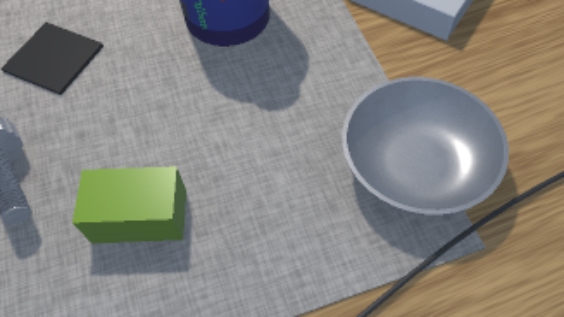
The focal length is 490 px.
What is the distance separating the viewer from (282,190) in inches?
12.57

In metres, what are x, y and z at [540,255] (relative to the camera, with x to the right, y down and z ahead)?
(0.158, 0.060, 0.291)

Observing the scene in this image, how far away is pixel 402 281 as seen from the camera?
27.9 centimetres

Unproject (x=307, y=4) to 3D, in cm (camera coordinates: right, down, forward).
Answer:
(2.2, -12.2, 41.2)

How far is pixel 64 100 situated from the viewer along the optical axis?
364mm

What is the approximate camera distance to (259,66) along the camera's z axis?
0.377m

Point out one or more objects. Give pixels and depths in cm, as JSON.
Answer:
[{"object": "bowl", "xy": [425, 147], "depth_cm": 32.9}, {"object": "block", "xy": [130, 205], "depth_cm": 28.3}, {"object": "tile", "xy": [52, 57], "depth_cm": 38.2}]

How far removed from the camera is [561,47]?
38.3 cm

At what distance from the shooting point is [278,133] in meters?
0.344

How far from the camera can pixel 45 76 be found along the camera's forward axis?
1.221 ft

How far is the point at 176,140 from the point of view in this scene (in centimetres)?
34.3

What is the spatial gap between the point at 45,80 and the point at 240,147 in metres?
0.153
